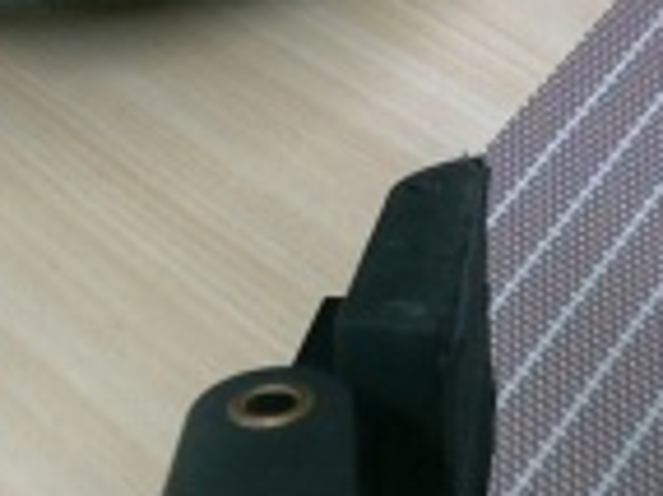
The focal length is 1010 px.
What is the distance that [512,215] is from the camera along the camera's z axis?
21.4cm

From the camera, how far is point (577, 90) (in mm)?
225

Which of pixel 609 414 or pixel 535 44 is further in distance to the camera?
pixel 535 44

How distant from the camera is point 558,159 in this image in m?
0.218

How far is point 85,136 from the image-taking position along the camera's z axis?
0.823 ft

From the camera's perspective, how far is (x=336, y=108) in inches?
9.38

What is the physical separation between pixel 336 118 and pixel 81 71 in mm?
67

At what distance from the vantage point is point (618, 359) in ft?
0.637

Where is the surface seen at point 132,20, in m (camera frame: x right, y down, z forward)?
(-0.048, -0.058, 0.265)

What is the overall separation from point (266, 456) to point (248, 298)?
0.507 feet

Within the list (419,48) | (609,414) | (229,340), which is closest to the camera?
(609,414)

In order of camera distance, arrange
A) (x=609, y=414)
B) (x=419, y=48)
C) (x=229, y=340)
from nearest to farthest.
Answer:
(x=609, y=414) → (x=229, y=340) → (x=419, y=48)

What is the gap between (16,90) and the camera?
0.262 m

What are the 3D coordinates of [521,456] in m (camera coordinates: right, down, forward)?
(0.036, 0.040, 0.191)

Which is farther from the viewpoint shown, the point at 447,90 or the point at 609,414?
the point at 447,90

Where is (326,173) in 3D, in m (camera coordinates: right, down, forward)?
(0.000, -0.017, 0.231)

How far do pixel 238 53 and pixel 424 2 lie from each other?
47mm

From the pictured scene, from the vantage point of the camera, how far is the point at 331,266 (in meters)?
0.219

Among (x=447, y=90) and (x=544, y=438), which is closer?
(x=544, y=438)

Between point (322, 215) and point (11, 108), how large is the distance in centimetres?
8.5

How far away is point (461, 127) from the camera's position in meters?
0.228

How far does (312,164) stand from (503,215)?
0.046 meters

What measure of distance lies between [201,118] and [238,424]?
0.182 meters
